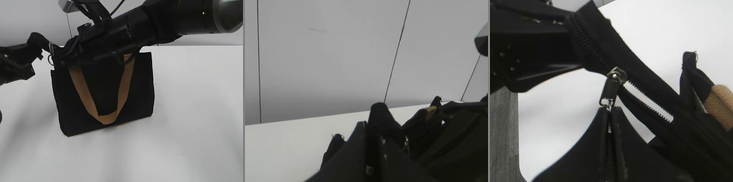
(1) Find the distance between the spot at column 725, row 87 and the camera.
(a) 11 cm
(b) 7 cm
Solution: a
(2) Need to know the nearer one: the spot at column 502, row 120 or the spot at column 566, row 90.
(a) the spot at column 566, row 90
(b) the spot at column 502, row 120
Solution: a
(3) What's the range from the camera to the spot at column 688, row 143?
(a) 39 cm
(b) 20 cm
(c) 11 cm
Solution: c
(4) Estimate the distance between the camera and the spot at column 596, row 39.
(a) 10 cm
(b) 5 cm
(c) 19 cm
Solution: a
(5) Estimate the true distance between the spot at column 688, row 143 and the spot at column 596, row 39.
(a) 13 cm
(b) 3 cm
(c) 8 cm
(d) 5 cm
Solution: c
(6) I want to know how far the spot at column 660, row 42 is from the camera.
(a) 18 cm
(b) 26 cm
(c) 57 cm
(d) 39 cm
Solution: d
